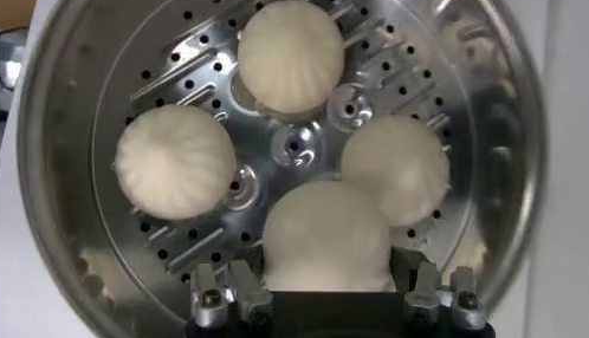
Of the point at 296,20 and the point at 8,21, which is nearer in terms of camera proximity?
the point at 296,20

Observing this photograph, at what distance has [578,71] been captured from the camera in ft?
1.453

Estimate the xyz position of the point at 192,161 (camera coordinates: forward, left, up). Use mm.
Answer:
(238, 62, 5)

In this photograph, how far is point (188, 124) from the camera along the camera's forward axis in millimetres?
243

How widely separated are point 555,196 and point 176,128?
42.7 cm

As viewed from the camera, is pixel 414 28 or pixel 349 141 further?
pixel 414 28

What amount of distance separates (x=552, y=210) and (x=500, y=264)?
28.6 cm

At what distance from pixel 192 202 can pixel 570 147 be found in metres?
0.434

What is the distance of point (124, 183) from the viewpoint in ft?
0.809

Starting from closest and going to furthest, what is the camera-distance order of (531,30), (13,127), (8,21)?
(13,127), (531,30), (8,21)

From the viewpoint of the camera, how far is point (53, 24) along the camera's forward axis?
0.708ft

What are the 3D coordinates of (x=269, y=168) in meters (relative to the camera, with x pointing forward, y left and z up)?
(0.288, 0.018, 0.001)

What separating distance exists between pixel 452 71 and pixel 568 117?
0.818 feet

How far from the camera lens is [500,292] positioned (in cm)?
21.2

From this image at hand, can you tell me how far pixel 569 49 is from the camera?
0.450m

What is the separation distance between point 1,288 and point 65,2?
335 millimetres

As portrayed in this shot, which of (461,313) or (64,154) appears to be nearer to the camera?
(461,313)

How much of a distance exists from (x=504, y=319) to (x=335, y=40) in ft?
1.229

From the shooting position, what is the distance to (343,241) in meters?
0.213

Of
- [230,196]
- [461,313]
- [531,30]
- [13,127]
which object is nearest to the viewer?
[461,313]

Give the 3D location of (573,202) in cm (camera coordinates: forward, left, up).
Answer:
(43.4, -32.3, -3.9)

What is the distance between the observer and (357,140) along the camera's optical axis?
263 millimetres

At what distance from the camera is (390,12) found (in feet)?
0.971
